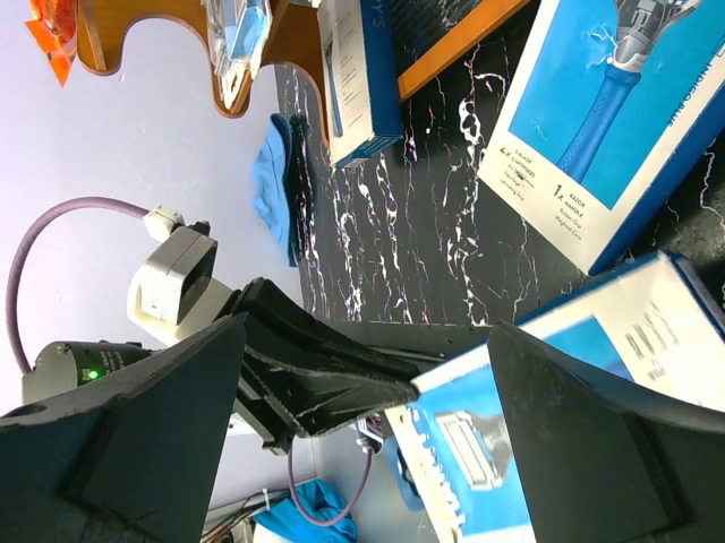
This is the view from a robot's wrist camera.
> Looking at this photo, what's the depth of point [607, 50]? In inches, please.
8.9
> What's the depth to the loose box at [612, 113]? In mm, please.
231
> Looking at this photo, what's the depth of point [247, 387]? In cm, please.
26.7
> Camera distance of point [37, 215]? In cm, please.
74.3
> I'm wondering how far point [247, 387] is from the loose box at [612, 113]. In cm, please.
25.5
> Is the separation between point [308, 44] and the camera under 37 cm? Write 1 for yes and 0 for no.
0
